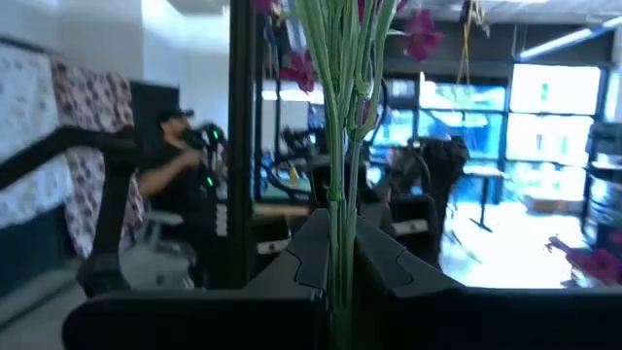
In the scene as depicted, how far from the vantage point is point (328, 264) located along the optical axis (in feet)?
0.266

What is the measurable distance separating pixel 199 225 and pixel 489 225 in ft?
12.207

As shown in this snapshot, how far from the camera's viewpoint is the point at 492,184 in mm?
4260

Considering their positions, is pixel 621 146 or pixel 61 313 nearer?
pixel 61 313

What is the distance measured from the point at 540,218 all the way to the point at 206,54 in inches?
199.19

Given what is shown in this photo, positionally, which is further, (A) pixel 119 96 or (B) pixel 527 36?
(B) pixel 527 36

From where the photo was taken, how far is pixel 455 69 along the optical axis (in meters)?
4.452

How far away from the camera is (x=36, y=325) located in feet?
6.097

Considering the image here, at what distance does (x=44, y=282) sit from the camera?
2341 mm

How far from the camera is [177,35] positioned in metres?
3.961

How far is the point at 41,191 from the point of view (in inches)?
92.68

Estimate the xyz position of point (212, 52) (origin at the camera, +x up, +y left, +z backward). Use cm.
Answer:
(158.1, 128.4, -417.4)

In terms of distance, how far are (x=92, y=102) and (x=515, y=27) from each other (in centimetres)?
515.3

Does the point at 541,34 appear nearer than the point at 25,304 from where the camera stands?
No

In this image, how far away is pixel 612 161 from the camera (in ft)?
10.549

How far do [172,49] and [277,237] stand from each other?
422.4cm

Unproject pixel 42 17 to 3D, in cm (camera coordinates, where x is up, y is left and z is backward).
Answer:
(143.3, 249.5, -292.9)
